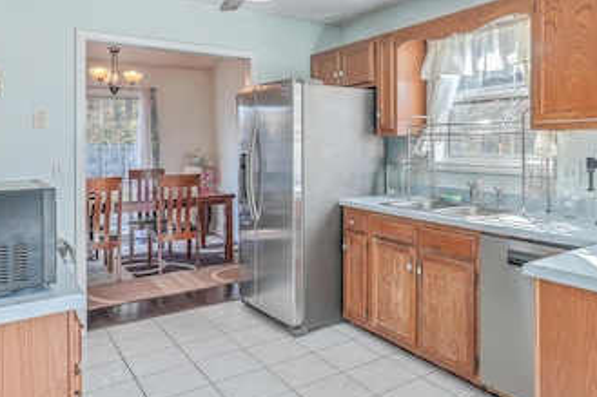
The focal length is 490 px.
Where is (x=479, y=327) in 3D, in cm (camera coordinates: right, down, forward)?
(92, 63, 242)

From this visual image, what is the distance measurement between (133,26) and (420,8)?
6.88ft

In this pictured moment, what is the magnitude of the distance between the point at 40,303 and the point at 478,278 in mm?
1878

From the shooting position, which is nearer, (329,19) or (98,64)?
(329,19)

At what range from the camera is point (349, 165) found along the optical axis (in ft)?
11.5

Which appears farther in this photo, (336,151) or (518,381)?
(336,151)

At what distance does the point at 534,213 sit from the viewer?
8.73 ft

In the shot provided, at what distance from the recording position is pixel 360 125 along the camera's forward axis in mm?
3527

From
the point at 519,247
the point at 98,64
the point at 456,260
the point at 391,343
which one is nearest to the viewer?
the point at 519,247

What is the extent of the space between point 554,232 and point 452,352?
0.91 meters

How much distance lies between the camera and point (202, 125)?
7.48 metres

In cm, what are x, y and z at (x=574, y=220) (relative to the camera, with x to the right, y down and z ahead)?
(142, 11, 238)

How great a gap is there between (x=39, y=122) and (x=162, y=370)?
1796 millimetres

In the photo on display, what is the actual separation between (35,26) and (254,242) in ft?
6.75

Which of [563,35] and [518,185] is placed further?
[518,185]

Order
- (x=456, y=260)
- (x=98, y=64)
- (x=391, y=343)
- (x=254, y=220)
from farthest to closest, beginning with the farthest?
(x=98, y=64), (x=254, y=220), (x=391, y=343), (x=456, y=260)

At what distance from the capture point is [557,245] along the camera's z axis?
1974 mm

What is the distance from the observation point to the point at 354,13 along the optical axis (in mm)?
4035

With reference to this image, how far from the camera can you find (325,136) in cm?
336

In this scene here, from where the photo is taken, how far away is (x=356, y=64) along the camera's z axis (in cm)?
366

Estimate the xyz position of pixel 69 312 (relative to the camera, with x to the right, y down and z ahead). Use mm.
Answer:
(-588, 291, 1407)

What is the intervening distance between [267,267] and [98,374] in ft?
3.94

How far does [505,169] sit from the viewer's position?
2.92 metres
